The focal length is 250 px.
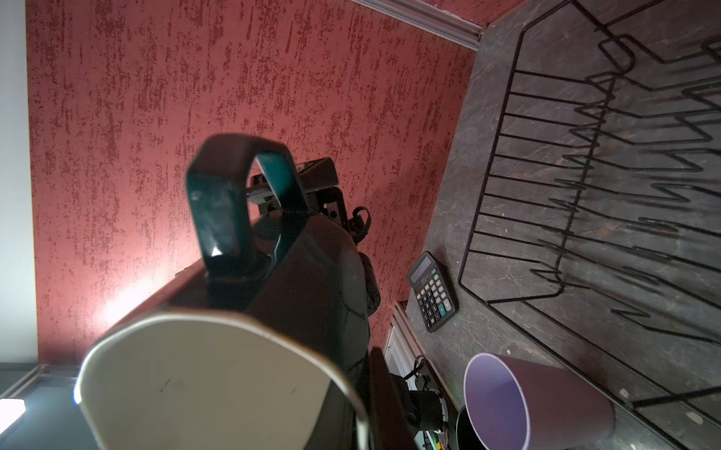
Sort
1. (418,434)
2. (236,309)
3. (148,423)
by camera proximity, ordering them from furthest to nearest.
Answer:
(418,434) > (148,423) > (236,309)

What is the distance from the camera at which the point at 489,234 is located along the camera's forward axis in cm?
47.4

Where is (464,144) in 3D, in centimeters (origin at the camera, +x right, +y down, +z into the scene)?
(25.9, -16.9, 60.3)

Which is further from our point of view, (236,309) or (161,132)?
(161,132)

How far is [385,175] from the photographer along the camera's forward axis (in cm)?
71.1

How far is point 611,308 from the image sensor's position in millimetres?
283

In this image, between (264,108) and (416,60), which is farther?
(416,60)

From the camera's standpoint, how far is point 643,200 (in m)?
0.27

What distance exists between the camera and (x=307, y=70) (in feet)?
2.00

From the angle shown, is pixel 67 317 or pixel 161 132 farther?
pixel 67 317

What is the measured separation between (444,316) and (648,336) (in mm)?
323

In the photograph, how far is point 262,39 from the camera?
576 millimetres

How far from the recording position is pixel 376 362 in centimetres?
8.3

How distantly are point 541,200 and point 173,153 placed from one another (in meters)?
0.76

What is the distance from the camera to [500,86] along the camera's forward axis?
0.52 metres

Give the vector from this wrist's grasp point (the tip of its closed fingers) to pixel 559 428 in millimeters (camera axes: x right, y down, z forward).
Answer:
(189, 131, 140)

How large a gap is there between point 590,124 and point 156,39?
0.80 m

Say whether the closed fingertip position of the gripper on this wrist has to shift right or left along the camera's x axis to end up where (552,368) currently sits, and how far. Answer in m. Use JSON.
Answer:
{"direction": "right", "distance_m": 0.221}

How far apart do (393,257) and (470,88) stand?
1.537 ft

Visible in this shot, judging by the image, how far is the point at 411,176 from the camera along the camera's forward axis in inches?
28.60

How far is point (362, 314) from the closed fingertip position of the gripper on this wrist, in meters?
0.02

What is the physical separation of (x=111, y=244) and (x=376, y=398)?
82.0 centimetres

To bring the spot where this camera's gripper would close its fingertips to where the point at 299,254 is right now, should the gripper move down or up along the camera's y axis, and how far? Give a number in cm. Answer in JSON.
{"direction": "up", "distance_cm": 3.9}

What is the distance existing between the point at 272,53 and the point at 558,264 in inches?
26.37

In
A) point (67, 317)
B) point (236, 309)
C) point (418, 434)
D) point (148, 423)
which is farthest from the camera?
point (67, 317)

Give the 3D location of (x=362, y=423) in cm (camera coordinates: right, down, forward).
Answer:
(0.2, 4.9, 6.5)

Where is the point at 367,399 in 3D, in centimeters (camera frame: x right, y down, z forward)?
(0.3, 4.7, 7.1)
